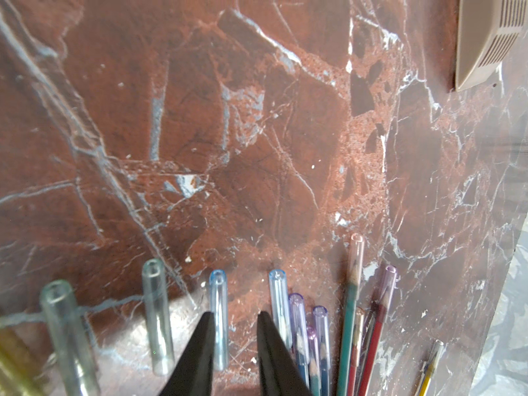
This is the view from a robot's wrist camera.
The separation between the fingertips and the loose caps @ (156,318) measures 0.04m.
